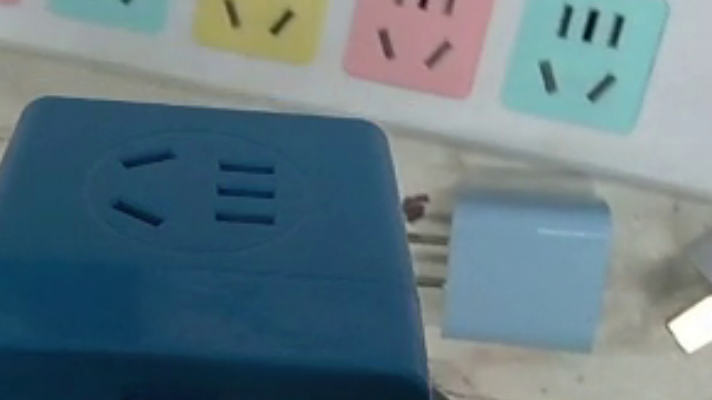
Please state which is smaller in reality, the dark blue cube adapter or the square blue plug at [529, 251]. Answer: The square blue plug.
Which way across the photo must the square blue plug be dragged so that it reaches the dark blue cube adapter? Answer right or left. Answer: Left.
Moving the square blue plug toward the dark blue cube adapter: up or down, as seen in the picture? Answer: Down.
